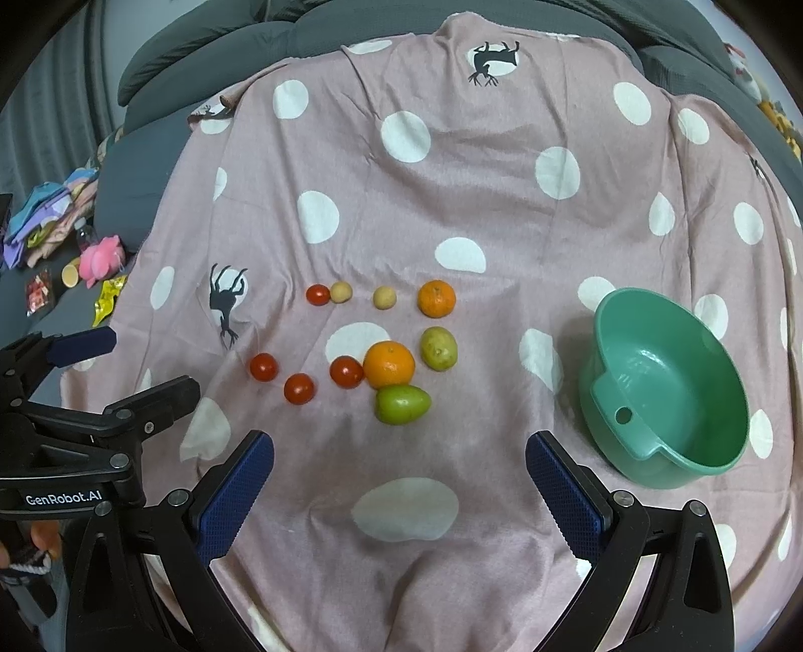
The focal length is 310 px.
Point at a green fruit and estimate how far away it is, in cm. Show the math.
Pixel: (400, 403)
Opposite edges: (375, 404), (430, 404)
Size in pixels = 430 - 375 = 55 px
Real size: about 4.5 cm
Distance from the camera = focal length * real size / size in pixels = 310 * 4.5 / 55 = 25.4 cm
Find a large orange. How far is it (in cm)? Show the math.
Pixel: (389, 363)
Opposite edges: (363, 368), (414, 359)
Size in pixels = sqrt((414 - 363)^2 + (368 - 359)^2) = 52 px
Real size: about 4.5 cm
Distance from the camera = focal length * real size / size in pixels = 310 * 4.5 / 52 = 26.8 cm
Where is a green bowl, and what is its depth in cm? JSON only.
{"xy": [662, 392], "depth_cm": 23.6}
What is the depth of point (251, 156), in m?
0.349
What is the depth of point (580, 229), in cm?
35.7
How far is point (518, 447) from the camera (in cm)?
20.8
